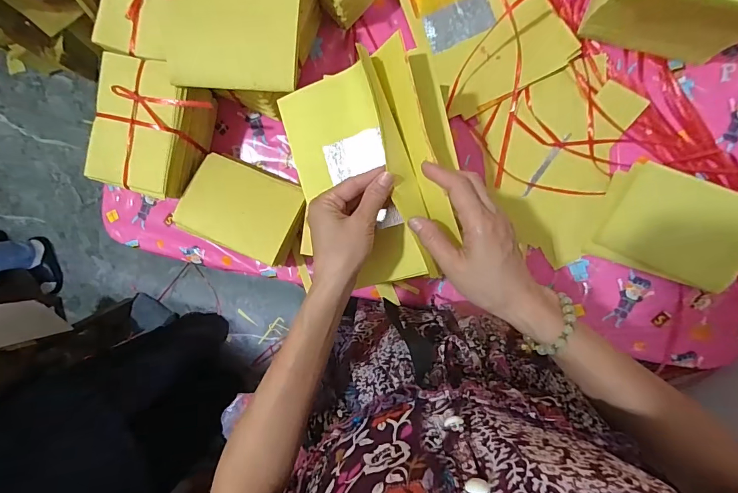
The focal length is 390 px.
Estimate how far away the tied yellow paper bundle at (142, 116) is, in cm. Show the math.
Edge pixels: (162, 61), (138, 193)
Real span ≈ 19.3 cm
Apparent span = sqrt((162 - 138)^2 + (193 - 61)^2) = 134 px
Depth = focal length * real span / apparent span = 390 * 19.3 / 134 = 56.2 cm
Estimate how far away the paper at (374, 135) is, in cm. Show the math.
Edge pixels: (358, 44), (426, 275)
Real span ≈ 24.8 cm
Apparent span = sqrt((426 - 358)^2 + (275 - 44)^2) = 241 px
Depth = focal length * real span / apparent span = 390 * 24.8 / 241 = 40.1 cm
